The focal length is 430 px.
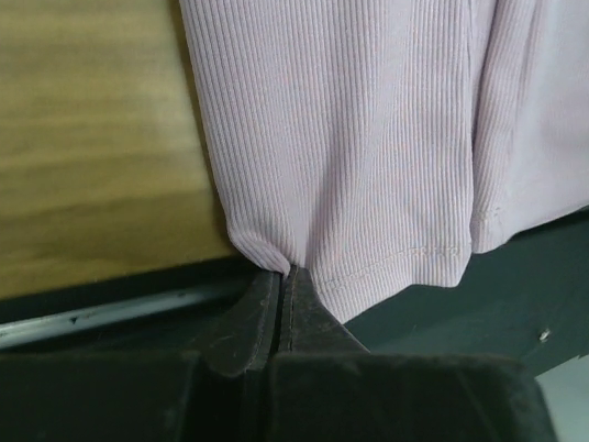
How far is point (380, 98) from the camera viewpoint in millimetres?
129

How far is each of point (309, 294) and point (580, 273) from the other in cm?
23.1

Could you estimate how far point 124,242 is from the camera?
0.121 m

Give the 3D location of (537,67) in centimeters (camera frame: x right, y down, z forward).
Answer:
(8.7, -5.5, 15.1)

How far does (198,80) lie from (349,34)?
4.4 centimetres

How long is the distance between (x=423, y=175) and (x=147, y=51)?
0.096 meters

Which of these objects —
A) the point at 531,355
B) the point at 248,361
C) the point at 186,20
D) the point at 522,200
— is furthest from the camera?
the point at 531,355

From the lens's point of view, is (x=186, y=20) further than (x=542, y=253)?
No

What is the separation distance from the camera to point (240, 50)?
10.9 centimetres

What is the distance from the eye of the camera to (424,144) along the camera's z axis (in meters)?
0.146

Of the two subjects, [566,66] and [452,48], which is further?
[566,66]

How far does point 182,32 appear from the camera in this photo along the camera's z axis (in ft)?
0.345

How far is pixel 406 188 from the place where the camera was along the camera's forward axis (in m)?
0.150

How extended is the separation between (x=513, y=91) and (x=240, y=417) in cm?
14.6

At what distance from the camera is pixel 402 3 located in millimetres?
123

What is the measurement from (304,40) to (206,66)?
2.8cm

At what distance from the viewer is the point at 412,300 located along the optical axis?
0.630ft

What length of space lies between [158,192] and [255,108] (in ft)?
0.115

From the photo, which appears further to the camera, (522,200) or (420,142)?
(522,200)

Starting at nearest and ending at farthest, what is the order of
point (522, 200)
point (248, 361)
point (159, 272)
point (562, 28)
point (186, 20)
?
1. point (248, 361)
2. point (186, 20)
3. point (159, 272)
4. point (562, 28)
5. point (522, 200)

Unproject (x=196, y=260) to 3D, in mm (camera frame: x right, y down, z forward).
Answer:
(-30, 12, 134)

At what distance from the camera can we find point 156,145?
0.114m

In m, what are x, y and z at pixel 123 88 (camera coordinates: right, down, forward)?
(-0.041, -0.032, 0.104)
